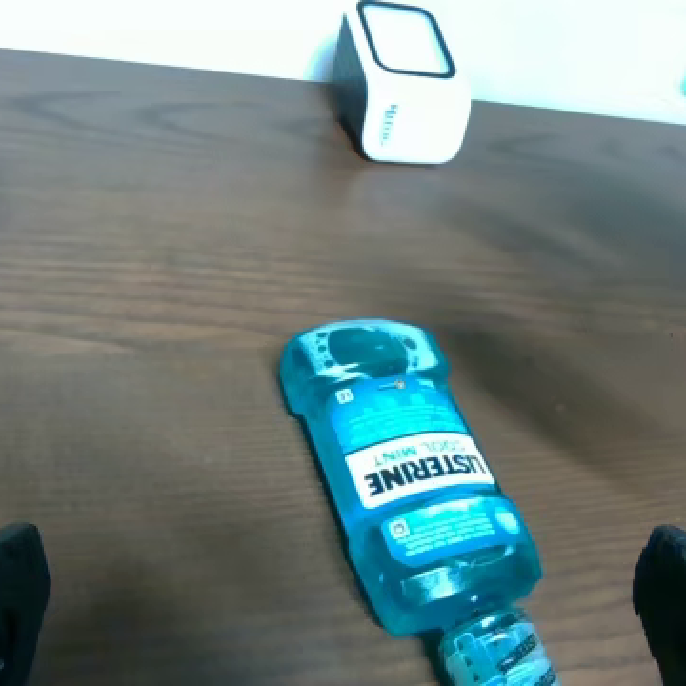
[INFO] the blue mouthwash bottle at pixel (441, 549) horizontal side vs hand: Right.
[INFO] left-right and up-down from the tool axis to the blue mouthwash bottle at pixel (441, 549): 4 centimeters right / 8 centimeters down.
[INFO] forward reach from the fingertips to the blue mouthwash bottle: 9 centimeters.
